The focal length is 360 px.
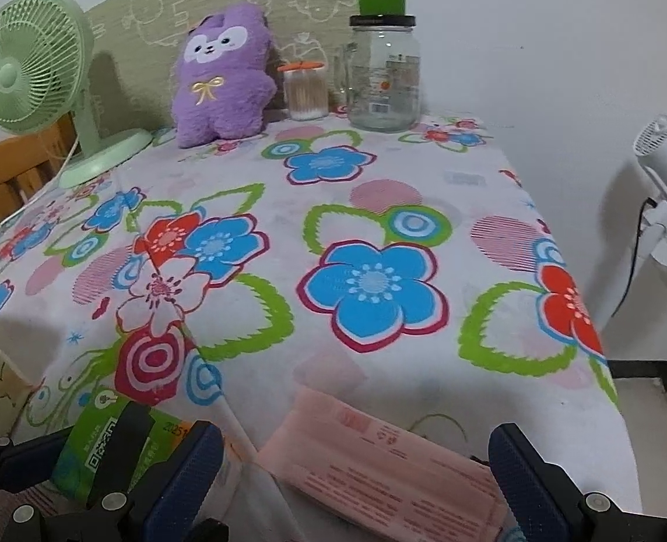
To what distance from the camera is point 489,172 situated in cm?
30.0

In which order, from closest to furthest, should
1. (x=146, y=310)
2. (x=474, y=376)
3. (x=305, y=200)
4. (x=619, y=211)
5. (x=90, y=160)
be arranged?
(x=474, y=376) < (x=146, y=310) < (x=305, y=200) < (x=90, y=160) < (x=619, y=211)

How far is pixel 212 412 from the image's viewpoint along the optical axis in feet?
0.46

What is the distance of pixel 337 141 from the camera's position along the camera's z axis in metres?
0.37

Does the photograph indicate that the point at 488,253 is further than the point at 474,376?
Yes

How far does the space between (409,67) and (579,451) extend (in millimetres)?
383

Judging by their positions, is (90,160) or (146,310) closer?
(146,310)

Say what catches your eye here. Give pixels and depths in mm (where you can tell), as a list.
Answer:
- purple plush toy (221, 77): 384 mm
- glass jar (385, 74)
- pink tissue pack (388, 489): 103 mm
- green fan (38, 80)
- cotton-swab pot (306, 89): 426 mm

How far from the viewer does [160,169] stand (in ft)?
1.25

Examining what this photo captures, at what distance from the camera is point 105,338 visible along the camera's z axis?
179 millimetres

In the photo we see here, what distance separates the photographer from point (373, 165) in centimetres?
31.5

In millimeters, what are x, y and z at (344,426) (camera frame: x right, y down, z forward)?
(4, 57, 124)

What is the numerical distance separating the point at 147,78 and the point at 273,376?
596mm

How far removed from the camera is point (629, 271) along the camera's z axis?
1.476ft

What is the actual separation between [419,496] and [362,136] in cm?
35.8

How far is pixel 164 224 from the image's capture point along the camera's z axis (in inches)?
10.70

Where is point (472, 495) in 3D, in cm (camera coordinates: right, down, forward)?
(4.7, 7.5, 9.7)

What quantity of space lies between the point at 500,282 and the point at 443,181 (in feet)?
0.42
